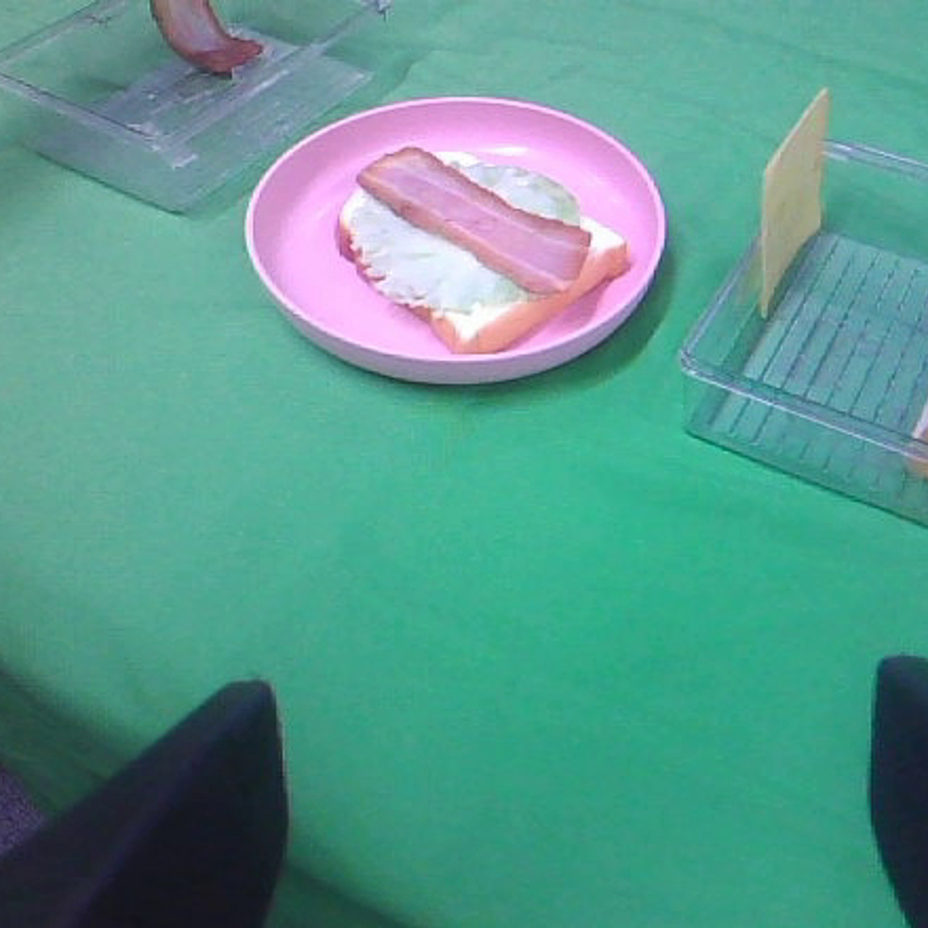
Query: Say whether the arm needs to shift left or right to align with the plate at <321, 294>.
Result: left
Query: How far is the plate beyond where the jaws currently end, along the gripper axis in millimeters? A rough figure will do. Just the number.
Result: 409
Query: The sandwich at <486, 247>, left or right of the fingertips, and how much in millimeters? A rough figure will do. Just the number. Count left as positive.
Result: 28
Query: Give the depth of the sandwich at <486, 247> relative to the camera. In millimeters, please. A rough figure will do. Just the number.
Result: 500
